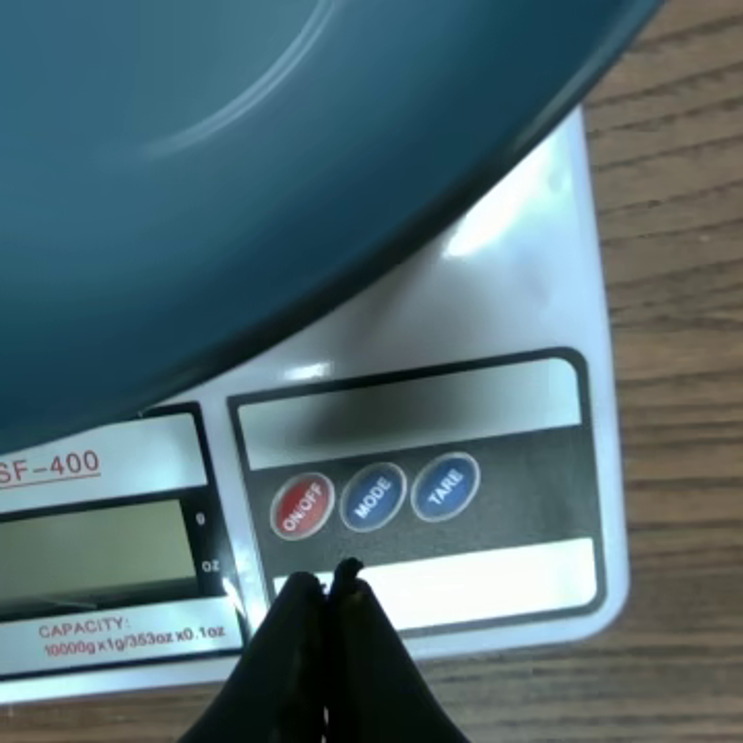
> Determine which object is narrower in real life: the display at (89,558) or the TARE button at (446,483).
TARE button
> Should the display go left or right if it is to be horizontally centred in this photo?
right
> Is the display sitting left or right of the scale at (401,444) in the photo?
left
